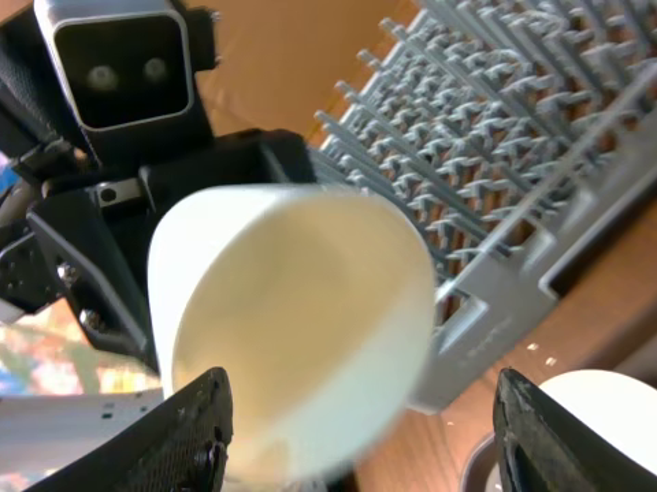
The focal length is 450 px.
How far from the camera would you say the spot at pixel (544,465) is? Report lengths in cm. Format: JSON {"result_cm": 7.0}
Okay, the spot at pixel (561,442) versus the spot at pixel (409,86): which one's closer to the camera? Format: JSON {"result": "spot at pixel (561,442)"}
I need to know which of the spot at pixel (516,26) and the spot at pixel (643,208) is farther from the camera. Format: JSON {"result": "spot at pixel (516,26)"}
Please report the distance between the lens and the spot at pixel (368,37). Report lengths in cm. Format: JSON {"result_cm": 77.0}
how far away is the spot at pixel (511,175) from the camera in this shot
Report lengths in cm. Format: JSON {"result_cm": 41.1}
